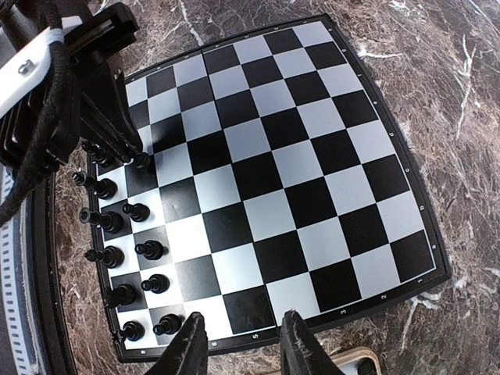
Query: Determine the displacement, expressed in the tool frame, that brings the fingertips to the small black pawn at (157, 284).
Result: Left 0.065 m, down 0.059 m, forward 0.074 m
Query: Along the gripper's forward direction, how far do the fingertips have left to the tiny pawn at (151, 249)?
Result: Approx. 0.092 m
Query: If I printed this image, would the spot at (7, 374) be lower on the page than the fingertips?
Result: Yes
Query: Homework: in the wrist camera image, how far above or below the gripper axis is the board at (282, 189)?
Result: Up 0.002 m
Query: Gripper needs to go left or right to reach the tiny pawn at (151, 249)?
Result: Left
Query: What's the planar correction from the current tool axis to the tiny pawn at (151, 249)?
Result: Left 0.070 m, down 0.039 m
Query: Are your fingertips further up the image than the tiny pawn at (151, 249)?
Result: No
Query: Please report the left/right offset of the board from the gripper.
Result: Right 0.028 m
